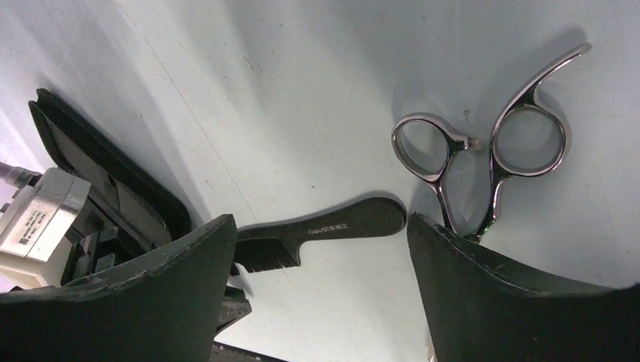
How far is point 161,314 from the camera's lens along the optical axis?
0.081 meters

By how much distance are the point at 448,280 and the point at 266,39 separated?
4.96 inches

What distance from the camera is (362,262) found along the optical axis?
7.22 inches

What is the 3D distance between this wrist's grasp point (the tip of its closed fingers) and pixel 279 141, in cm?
5.2

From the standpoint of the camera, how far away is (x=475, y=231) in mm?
132

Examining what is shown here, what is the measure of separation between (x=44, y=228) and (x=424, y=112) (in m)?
0.208

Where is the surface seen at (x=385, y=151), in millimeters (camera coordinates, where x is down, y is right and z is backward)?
(-14, 27, -142)

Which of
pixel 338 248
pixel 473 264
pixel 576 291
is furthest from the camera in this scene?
pixel 338 248

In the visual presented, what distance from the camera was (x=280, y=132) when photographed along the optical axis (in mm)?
172

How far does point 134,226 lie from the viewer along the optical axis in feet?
1.137

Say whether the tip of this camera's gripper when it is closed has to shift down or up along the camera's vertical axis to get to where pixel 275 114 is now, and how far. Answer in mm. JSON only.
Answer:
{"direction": "up", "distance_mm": 52}

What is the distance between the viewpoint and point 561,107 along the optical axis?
0.323 ft

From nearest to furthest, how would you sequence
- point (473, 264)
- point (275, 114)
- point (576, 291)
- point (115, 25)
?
point (576, 291) → point (473, 264) → point (275, 114) → point (115, 25)

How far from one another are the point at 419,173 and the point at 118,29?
0.213 m

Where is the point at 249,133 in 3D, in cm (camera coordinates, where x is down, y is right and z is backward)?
(-2.8, -4.2, -18.6)

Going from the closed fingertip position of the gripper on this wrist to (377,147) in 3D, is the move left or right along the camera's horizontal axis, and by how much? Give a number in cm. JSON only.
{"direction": "right", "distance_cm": 2.5}

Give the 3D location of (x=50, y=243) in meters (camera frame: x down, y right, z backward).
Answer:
(0.035, -0.154, -0.181)

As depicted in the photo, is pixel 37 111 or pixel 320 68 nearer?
pixel 320 68

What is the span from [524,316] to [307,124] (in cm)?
12.0

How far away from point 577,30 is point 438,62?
0.039 metres

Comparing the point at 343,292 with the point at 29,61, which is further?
the point at 29,61

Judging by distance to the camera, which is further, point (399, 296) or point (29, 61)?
point (29, 61)

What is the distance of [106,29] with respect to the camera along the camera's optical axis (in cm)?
21.8

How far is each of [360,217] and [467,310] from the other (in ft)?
0.269

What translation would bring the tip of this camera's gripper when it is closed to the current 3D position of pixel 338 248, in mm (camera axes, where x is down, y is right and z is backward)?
(21, 10, -40)

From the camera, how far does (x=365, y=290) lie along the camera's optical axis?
193 millimetres

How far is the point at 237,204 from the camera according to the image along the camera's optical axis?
22.7 cm
